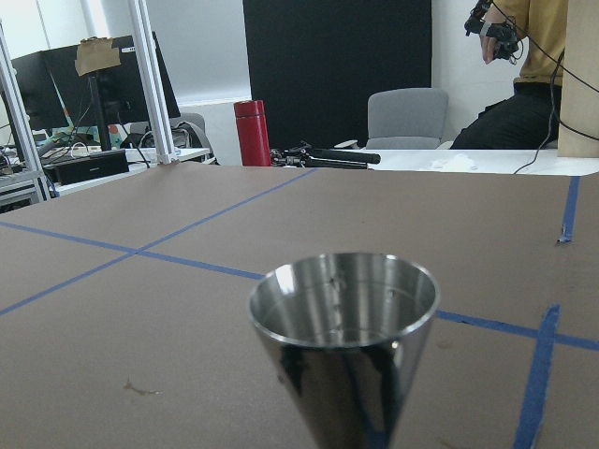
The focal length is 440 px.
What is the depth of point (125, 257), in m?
0.477
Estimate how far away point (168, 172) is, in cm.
89.6
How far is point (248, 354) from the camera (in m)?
0.287
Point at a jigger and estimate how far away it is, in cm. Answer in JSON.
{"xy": [342, 320], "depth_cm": 12.8}
